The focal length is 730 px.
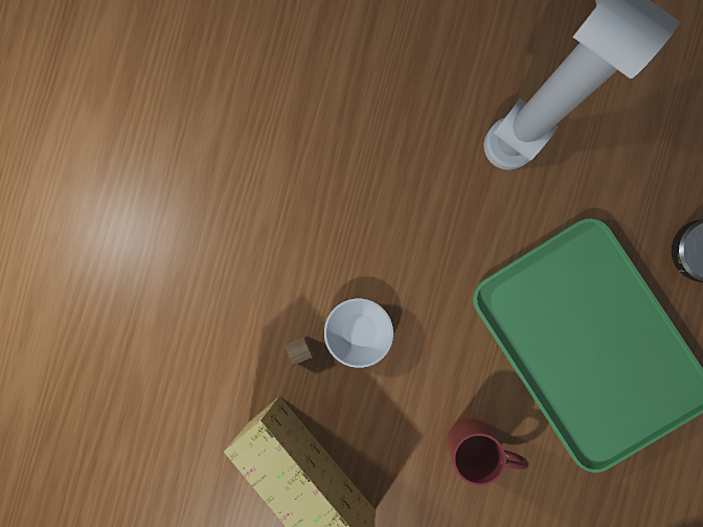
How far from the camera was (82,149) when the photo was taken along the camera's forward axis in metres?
1.05

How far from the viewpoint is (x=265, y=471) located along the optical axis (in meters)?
0.87

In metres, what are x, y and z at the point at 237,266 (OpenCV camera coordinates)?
(-0.163, 0.004, 1.043)

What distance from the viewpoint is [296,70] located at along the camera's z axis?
1041 millimetres

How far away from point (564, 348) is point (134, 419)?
0.62 meters

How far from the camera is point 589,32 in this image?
22.70 inches

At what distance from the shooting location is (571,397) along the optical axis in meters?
1.02

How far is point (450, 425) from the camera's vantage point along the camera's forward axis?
1.03 m

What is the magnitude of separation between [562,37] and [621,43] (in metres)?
0.49

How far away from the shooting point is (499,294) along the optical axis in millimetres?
1025

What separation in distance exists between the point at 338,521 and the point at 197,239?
436mm

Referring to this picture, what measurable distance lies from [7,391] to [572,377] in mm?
813

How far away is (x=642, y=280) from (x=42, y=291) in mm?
848

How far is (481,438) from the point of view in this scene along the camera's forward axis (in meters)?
1.02

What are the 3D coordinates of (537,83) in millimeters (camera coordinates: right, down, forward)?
(256, -249, 1027)

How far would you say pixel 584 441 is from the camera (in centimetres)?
102.0

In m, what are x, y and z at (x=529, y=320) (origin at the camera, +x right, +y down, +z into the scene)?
(0.245, 0.079, 1.023)

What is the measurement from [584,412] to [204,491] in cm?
54.5
